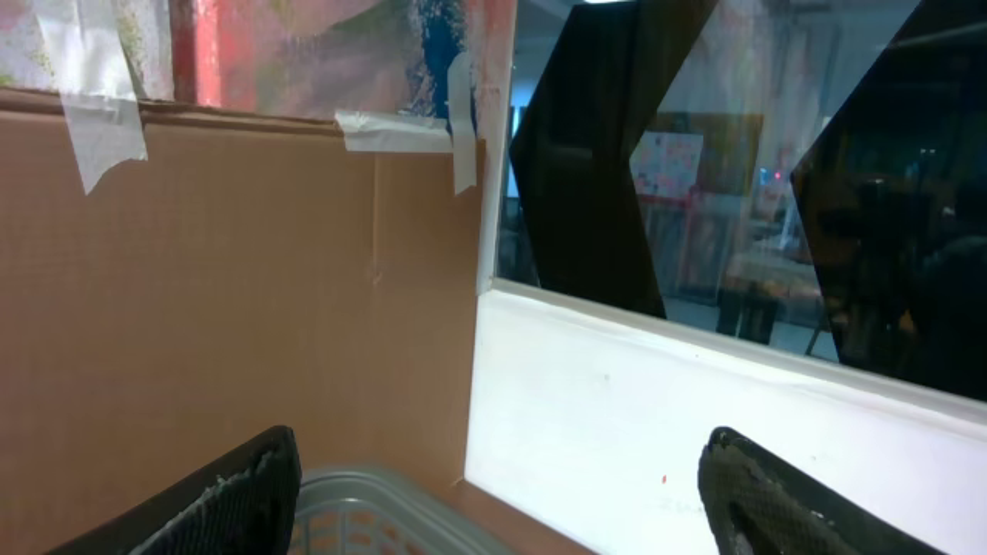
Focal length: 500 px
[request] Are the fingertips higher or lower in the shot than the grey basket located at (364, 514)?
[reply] Higher
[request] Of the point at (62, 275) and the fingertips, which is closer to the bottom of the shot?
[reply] The fingertips
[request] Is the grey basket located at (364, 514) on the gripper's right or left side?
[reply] Left
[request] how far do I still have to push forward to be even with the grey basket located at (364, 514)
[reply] 257mm
